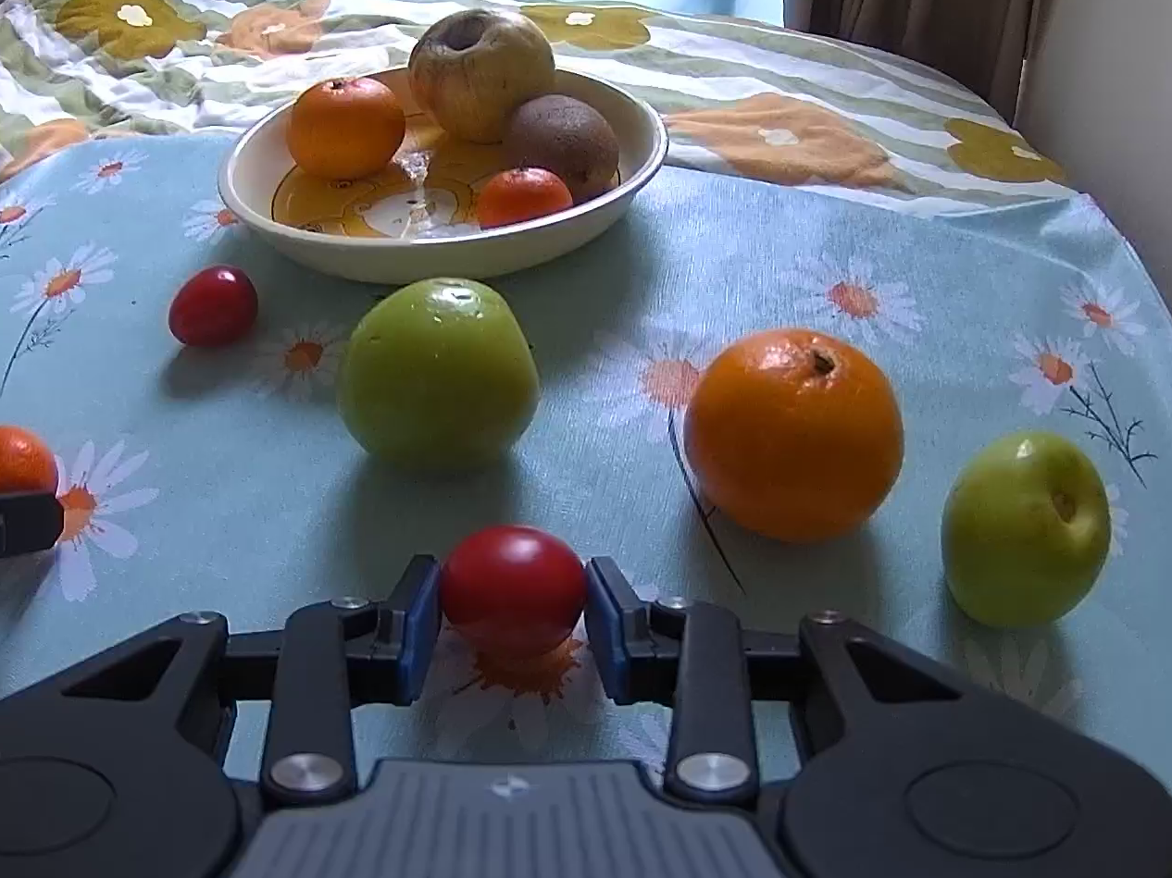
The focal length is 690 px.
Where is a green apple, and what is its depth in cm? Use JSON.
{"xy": [1026, 518], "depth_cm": 12.8}
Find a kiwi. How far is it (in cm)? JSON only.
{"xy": [557, 134], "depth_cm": 27.2}
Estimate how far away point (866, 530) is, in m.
0.178
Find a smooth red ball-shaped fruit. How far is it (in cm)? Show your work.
Location: (511, 581)
Endpoints: (512, 526), (512, 658)
Size in the image = 658 - 526 = 132 px
Actual size: about 2.6 cm
Depth = focal length * actual size / size in the image = 690 * 2.6 / 132 = 13.6 cm
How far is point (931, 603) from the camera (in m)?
0.160
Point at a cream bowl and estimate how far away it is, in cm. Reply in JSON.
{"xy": [259, 179], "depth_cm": 29.4}
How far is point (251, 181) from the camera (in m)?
0.287
